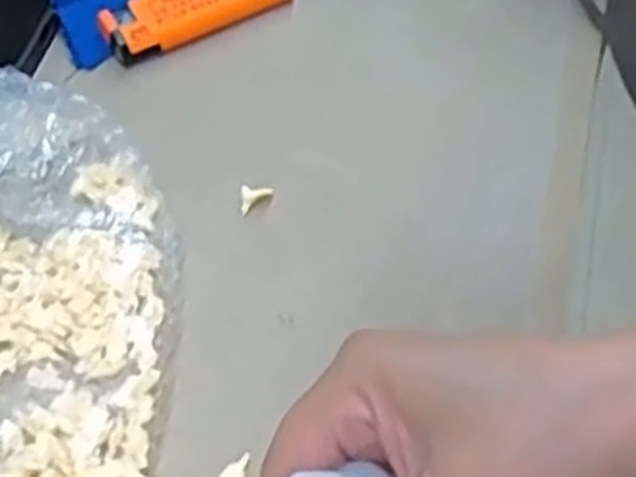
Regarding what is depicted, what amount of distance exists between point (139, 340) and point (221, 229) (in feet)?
0.165

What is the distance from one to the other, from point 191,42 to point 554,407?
0.227 metres

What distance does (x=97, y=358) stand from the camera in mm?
311

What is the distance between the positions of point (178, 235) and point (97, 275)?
3.0 centimetres

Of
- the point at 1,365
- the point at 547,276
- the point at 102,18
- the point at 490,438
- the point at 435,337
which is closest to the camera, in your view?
the point at 490,438

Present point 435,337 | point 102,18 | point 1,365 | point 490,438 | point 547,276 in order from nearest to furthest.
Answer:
point 490,438 < point 435,337 < point 1,365 < point 547,276 < point 102,18

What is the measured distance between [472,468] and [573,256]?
139mm

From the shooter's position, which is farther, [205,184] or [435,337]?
[205,184]

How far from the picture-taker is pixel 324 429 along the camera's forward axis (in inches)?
9.82

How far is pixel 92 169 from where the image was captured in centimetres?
34.5

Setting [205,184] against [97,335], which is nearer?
[97,335]

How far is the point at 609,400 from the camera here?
0.231m

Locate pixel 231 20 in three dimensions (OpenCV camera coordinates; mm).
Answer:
(-35, -90, 398)

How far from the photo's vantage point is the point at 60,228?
33.2cm

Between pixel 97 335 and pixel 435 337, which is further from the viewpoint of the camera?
pixel 97 335

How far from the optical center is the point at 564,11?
16.36 inches

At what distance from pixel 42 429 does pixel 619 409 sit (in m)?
0.169

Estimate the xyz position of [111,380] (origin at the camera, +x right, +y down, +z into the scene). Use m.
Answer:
(-0.065, 0.045, 0.307)

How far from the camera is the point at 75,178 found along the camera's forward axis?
0.344 meters

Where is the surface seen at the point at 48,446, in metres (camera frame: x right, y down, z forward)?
(-0.081, 0.063, 0.293)

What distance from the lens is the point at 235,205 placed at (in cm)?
34.5

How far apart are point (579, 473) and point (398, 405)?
45 mm

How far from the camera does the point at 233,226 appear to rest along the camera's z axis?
0.341 meters
